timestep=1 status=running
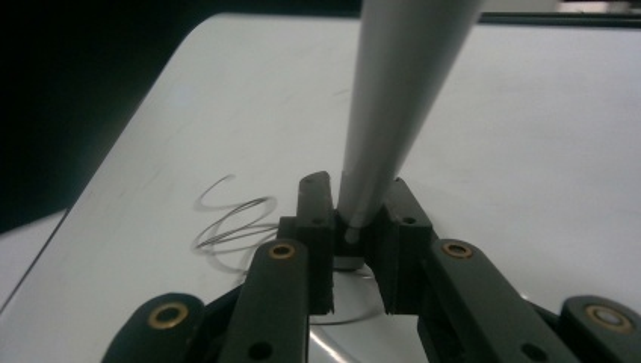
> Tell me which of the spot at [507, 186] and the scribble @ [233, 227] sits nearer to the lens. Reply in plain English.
The spot at [507, 186] is in front.
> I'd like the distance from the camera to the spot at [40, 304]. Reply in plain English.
The depth is 20.2cm.
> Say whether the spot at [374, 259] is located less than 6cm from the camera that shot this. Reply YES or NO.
NO.
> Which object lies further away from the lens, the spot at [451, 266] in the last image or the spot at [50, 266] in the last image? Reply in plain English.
Probably the spot at [50, 266] in the last image.
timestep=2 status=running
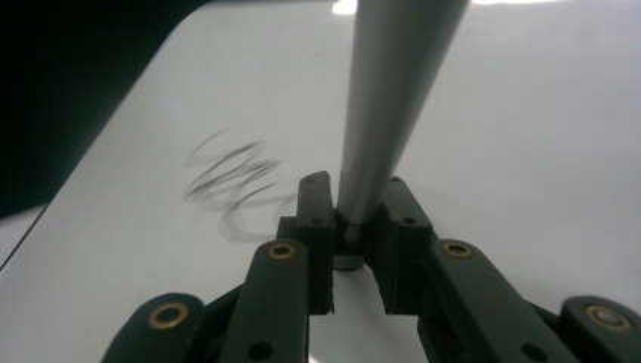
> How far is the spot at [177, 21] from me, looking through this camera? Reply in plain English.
Approximately 28.1cm.
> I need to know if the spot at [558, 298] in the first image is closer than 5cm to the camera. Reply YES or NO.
NO.
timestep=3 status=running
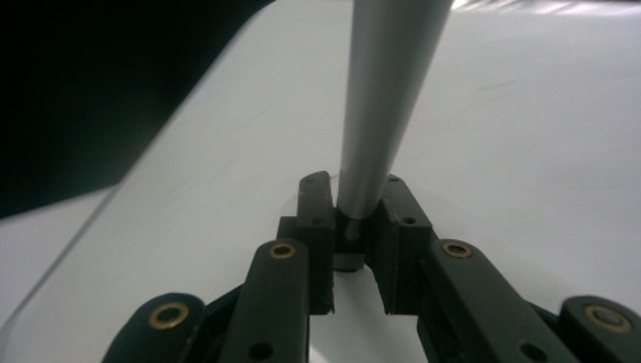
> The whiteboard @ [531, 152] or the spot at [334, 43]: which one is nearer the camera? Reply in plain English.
The whiteboard @ [531, 152], by the look of it.
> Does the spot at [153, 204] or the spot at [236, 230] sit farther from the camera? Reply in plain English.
It would be the spot at [153, 204].
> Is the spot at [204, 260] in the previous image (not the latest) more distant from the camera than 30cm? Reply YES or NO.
NO.
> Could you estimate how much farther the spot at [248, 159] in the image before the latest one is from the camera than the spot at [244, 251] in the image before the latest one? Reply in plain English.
The spot at [248, 159] in the image before the latest one sits 2.4cm further back.
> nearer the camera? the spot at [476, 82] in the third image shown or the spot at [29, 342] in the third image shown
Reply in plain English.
Pretty sure it's the spot at [476, 82] in the third image shown.
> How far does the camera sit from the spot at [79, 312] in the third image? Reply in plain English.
The depth is 16.9cm.
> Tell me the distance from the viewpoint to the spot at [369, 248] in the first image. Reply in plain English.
I'd say 9.2cm.
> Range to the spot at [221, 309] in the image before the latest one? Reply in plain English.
The depth is 6.5cm.
